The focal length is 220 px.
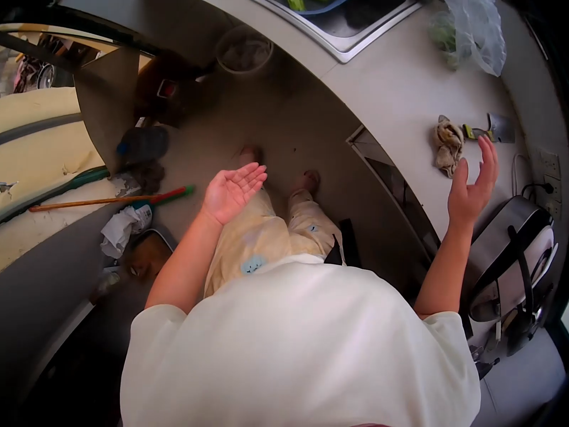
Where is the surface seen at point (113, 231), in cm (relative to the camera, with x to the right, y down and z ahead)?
(-91.5, 9.0, 90.5)

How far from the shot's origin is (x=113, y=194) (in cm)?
98.1

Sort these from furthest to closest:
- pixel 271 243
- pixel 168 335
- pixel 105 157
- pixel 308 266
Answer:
pixel 105 157, pixel 271 243, pixel 308 266, pixel 168 335

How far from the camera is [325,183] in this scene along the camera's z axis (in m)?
1.196

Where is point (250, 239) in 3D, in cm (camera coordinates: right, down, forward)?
(-7.2, 5.4, 45.6)

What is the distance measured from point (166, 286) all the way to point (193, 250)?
8.4 cm

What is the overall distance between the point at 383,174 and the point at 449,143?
2.670ft

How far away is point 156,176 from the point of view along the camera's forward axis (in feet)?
3.893

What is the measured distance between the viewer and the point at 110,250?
934 mm

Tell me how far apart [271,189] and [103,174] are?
1.003 metres

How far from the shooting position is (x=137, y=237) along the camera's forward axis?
125.0cm

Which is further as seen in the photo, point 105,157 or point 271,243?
point 105,157

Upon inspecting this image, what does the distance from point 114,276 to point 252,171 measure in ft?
5.921

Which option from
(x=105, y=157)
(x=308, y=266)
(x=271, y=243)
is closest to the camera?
(x=308, y=266)

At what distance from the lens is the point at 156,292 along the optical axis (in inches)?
11.55

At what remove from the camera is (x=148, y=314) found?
0.232 meters

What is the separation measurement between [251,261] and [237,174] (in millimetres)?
170

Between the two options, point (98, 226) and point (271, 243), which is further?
point (98, 226)

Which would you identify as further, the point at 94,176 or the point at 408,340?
the point at 94,176

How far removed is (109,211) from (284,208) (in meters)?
1.002

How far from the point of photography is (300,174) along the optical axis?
1180 millimetres

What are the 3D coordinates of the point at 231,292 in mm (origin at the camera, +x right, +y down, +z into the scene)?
(-63, 95, 246)

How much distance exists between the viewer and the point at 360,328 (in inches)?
7.64
